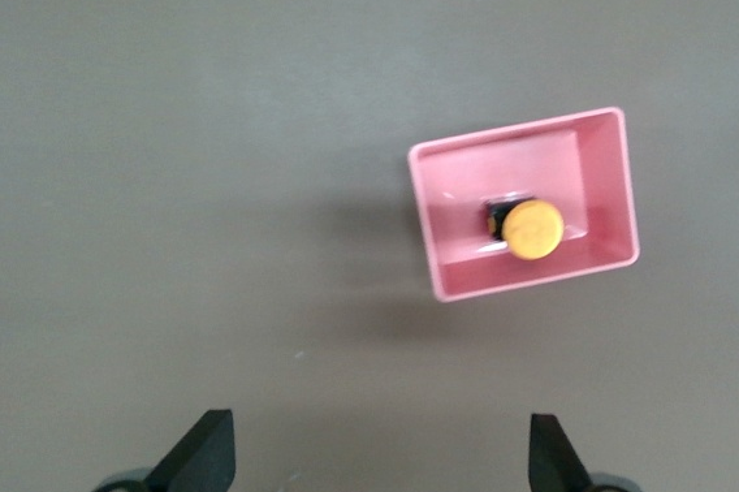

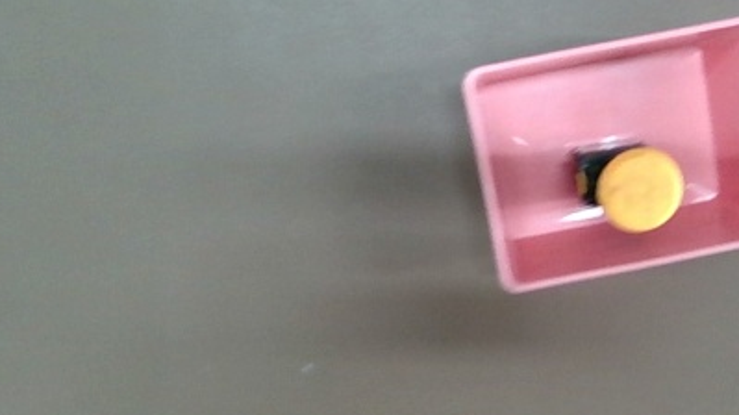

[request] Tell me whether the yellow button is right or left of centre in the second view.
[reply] right
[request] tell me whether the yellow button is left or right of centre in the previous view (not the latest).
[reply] right
